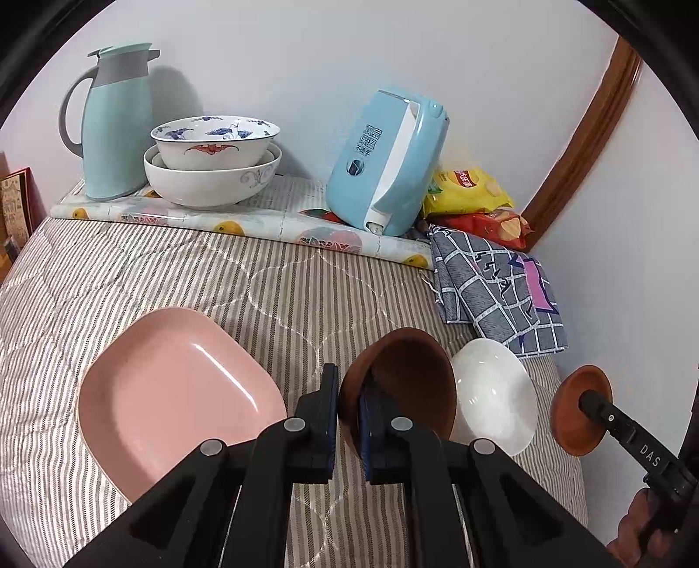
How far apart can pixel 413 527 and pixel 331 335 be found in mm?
224

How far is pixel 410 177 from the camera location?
0.829 ft

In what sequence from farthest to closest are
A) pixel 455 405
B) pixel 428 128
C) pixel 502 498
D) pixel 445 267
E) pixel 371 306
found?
pixel 445 267 > pixel 371 306 > pixel 428 128 > pixel 455 405 > pixel 502 498

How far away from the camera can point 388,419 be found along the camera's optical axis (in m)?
0.08

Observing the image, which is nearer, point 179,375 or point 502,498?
point 502,498

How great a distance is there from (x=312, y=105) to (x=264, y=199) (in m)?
0.18

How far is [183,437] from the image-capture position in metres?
0.15

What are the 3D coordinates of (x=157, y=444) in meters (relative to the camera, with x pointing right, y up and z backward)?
(-0.137, -0.103, -0.141)

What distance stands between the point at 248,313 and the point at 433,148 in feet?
0.83

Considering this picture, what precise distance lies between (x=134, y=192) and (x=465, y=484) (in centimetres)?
48.4

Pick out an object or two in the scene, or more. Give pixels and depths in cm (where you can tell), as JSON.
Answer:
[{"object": "pink plate", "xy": [175, 393], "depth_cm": 16.5}, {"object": "fruit-print board", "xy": [262, 219], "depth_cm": 29.7}, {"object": "thermos jug", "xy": [118, 122]}]

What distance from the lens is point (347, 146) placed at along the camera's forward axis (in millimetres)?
331

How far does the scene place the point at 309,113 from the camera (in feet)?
1.16

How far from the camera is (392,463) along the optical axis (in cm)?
6.7

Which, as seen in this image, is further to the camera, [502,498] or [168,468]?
[168,468]

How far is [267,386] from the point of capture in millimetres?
168

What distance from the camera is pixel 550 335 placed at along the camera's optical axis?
0.35m

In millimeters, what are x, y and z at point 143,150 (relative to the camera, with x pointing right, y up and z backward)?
(-300, 229, -265)
